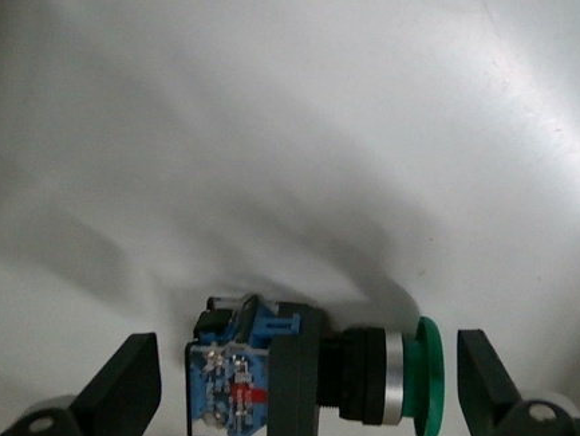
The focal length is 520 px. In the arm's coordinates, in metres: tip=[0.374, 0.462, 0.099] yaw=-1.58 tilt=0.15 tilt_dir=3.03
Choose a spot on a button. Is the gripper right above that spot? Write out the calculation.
Button: at (314, 385)
Going straight down, the gripper lands at: (307, 341)
Offset right in the picture ≈ 0.002 m
Offset up in the picture ≈ -0.006 m
Picture right, in the arm's axes = (cos(yaw), sin(yaw)) = (cos(-1.58), sin(-1.58)) = (-0.009, -1.000)
Picture up, in the arm's axes = (-sin(yaw), cos(yaw)) = (1.000, -0.009)
Move = offset right * picture right + offset up * picture up = 0.002 * (-0.009, -1.000) + (-0.006) * (1.000, -0.009) = (-0.006, -0.002) m
Goal = tip + move = (0.374, 0.462) + (-0.006, -0.002) = (0.368, 0.460) m
Distance to move = sqrt((-0.006)^2 + (-0.002)^2) = 0.006 m
Lined up (within 0.02 m)? 0.006 < 0.02, so yes
